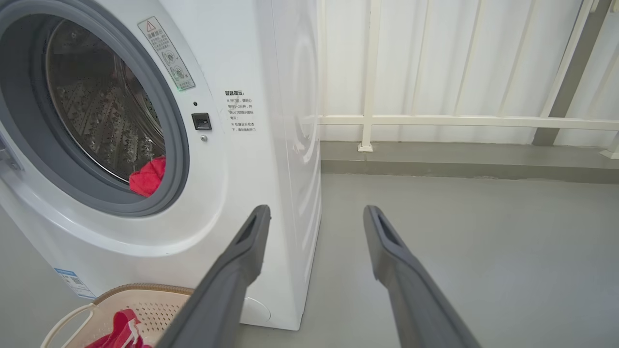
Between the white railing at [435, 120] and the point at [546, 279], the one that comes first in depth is the point at [546, 279].
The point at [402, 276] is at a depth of 2.8 inches.
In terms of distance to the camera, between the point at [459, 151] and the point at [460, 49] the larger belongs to the point at [459, 151].
